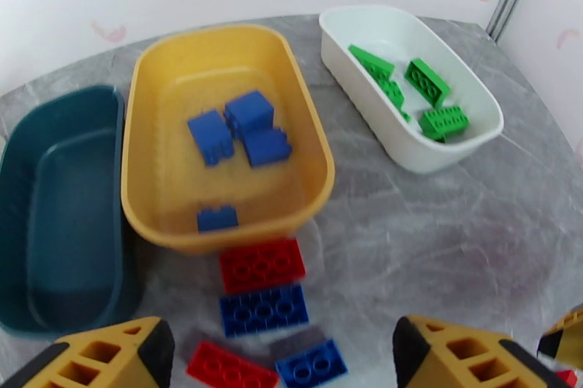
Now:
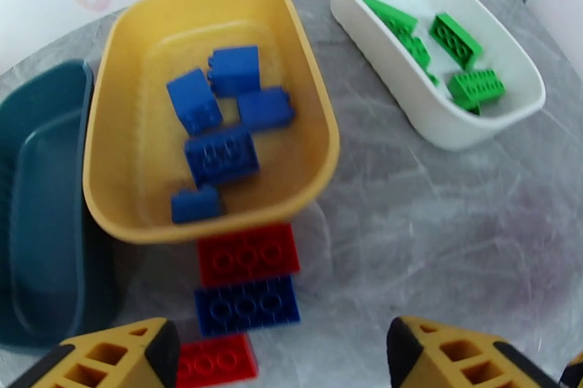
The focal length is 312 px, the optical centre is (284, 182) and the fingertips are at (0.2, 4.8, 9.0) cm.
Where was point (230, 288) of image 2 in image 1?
[250, 297]
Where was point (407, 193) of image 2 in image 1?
[384, 208]
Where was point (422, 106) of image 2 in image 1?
[396, 139]
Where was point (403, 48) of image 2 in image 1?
[381, 92]
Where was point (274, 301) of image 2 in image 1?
[287, 307]
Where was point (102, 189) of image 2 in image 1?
[137, 201]
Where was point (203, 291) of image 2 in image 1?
[227, 299]
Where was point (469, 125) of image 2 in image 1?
[436, 152]
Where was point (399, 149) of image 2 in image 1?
[377, 174]
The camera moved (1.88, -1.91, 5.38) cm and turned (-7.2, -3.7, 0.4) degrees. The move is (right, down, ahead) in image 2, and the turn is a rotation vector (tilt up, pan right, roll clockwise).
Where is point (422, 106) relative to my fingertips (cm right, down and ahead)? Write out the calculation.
Same point in image 1: (396, 139)
Lens distortion: too large to triangulate
Depth: about 21.4 cm
Right of the camera: about 10.5 cm
Down from the camera: about -5.8 cm
From the fingertips = (right, down, depth) - fingertips = (10.5, -5.8, 21.4) - (0.2, 4.8, 9.0) = (10.3, -10.6, 12.4) cm
Is that point where the fingertips would close? no
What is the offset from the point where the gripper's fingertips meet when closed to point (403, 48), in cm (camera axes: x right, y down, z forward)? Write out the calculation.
Same point in image 1: (381, 92)
Lens distortion: small
With the camera's turn undone = (381, 92) rotated by (7.2, 3.7, -0.4) degrees = (408, 44)
Disparity in x = 408 - 403 = 5 px, too small to triangulate
Depth: about 20.2 cm
Right of the camera: about 8.8 cm
Down from the camera: about -9.9 cm
From the fingertips = (right, down, depth) - fingertips = (8.8, -9.9, 20.2) - (0.2, 4.8, 9.0) = (8.6, -14.7, 11.2) cm
Is that point where the fingertips would close? no
